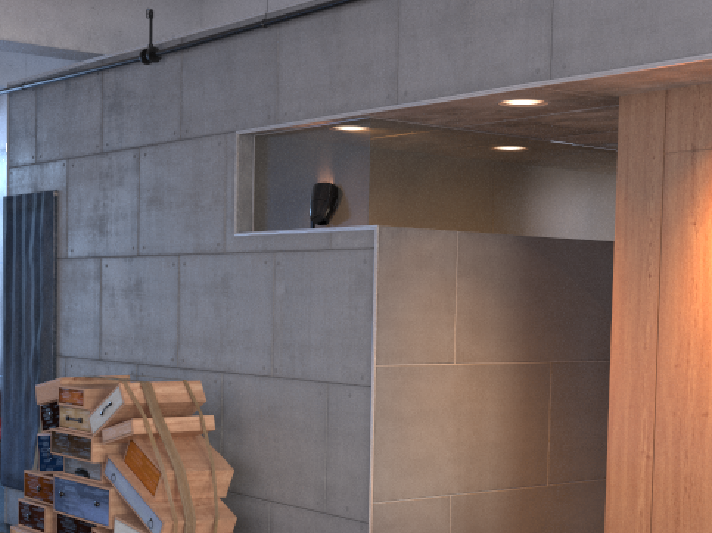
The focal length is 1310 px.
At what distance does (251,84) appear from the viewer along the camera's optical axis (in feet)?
24.5

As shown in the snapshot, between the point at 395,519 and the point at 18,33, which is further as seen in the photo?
the point at 18,33

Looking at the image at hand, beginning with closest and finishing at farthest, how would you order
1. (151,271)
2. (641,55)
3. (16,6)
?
1. (641,55)
2. (151,271)
3. (16,6)

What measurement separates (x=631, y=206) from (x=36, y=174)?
5.12 metres

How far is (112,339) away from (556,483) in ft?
10.2

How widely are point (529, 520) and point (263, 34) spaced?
10.2 ft

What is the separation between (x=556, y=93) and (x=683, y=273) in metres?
1.00

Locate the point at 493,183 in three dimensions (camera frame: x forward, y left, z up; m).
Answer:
(7.38, -0.76, 0.46)

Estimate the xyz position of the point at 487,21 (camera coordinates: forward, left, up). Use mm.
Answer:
(6028, -588, 1099)

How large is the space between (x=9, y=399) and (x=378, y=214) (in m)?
4.23

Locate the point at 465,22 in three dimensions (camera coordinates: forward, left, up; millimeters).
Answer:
(6142, -498, 1114)

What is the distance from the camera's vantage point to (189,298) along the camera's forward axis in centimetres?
792

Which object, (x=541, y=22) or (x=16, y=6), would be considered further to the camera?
(x=16, y=6)

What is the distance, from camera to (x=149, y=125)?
27.3 feet

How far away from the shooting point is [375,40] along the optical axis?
664 cm

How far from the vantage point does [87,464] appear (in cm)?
743

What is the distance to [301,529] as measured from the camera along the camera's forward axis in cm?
698

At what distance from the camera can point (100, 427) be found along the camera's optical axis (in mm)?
7140

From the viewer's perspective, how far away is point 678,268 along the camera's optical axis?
574 cm

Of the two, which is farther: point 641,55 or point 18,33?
point 18,33

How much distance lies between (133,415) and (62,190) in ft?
8.80

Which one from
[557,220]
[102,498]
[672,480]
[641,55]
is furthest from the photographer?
[557,220]

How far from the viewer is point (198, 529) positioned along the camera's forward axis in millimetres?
6851
